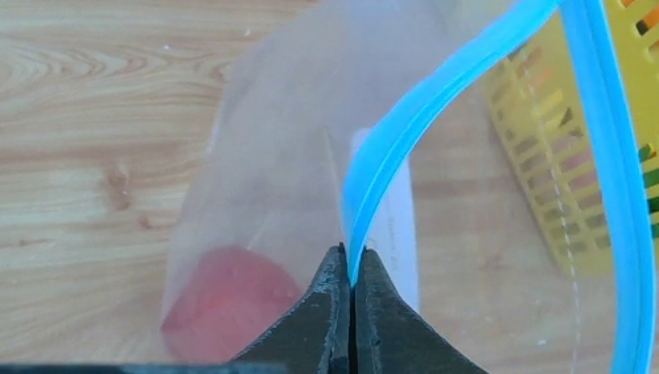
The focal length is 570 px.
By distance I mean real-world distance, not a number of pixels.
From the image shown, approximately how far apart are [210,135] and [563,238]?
0.957ft

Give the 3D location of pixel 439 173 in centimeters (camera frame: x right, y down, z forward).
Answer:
(8.9, -1.0, 45.7)

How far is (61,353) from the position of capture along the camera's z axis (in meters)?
0.36

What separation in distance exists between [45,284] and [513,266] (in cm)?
33.5

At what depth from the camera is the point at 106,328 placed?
0.37 meters

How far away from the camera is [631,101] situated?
0.32m

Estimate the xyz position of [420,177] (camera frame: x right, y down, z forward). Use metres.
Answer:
(0.073, -0.007, 0.452)

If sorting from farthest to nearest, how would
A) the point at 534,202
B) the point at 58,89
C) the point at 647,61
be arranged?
the point at 534,202 → the point at 58,89 → the point at 647,61

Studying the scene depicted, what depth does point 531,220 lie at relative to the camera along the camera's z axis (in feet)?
1.51

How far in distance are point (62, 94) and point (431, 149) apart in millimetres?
279

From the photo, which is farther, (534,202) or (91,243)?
(534,202)

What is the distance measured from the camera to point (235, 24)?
462mm

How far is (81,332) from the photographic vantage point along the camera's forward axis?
1.208ft

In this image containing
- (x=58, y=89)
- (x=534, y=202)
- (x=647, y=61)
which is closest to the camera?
(x=647, y=61)

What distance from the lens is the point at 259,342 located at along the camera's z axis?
0.09 meters

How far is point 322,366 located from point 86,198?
35.7 cm

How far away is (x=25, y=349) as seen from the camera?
0.36 metres

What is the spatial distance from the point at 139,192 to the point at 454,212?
0.24m

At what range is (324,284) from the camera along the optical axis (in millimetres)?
117

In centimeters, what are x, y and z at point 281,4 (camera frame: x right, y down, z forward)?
(-3.9, -15.1, 47.8)

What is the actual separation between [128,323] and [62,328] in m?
0.04

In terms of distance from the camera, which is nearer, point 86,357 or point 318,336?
point 318,336

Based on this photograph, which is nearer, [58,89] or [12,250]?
[12,250]
